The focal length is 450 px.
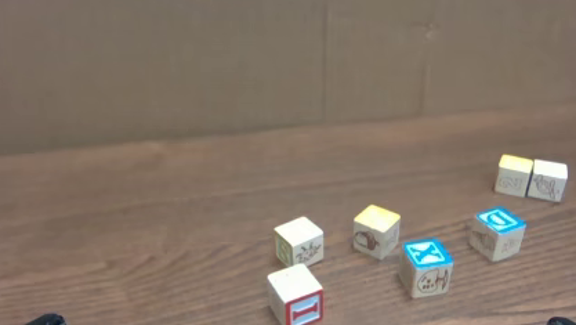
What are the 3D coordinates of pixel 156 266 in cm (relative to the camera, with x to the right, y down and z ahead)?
(-11.0, 8.7, 37.7)

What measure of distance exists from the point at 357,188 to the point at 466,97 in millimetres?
288

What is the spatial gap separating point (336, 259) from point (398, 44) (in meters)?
0.352

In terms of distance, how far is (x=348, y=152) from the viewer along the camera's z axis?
0.555 meters

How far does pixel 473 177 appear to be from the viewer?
48.8 cm

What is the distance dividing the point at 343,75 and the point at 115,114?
30.8cm

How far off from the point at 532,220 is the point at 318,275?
21.8 cm

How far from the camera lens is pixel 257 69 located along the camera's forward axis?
597mm

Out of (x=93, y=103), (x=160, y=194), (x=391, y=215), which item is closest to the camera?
(x=391, y=215)

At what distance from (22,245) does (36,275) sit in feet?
0.176

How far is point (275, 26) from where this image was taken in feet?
1.893

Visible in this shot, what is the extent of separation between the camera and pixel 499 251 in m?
0.359

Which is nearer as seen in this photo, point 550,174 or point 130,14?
point 550,174

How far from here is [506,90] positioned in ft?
2.179

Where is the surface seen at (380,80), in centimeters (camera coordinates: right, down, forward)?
(12.9, -11.3, 62.7)

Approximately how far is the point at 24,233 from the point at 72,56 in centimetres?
23.9

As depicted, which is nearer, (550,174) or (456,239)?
(456,239)

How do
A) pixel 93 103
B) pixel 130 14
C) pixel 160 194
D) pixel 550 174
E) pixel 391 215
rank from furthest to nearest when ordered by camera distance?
1. pixel 93 103
2. pixel 130 14
3. pixel 160 194
4. pixel 550 174
5. pixel 391 215

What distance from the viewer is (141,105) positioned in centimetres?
60.0

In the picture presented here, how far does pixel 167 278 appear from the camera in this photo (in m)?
0.362

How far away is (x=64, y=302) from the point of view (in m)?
0.343

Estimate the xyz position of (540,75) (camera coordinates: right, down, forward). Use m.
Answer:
(0.378, -0.130, 0.662)

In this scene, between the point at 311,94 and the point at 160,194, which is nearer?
the point at 160,194
